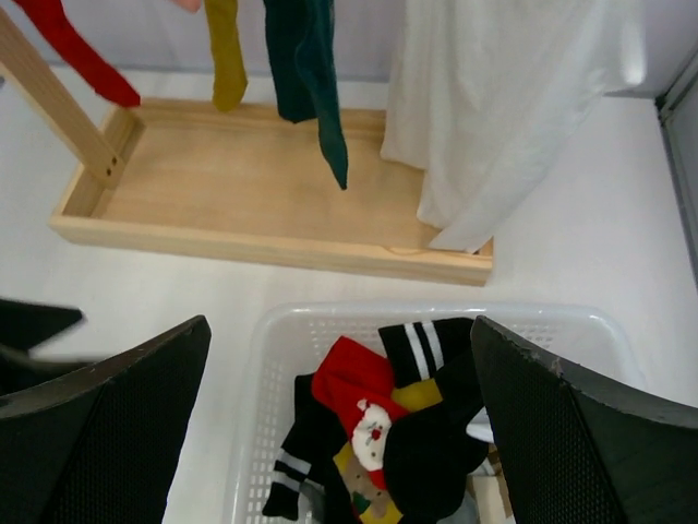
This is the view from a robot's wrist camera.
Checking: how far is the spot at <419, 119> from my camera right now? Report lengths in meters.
0.495 meters
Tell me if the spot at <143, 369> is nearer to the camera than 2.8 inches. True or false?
False
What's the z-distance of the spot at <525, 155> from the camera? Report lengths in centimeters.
31.8 centimeters
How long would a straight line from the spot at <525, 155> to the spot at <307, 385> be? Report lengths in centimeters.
30.4 centimeters
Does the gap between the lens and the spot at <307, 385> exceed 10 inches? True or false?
True
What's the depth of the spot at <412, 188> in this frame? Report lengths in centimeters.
59.7 centimeters
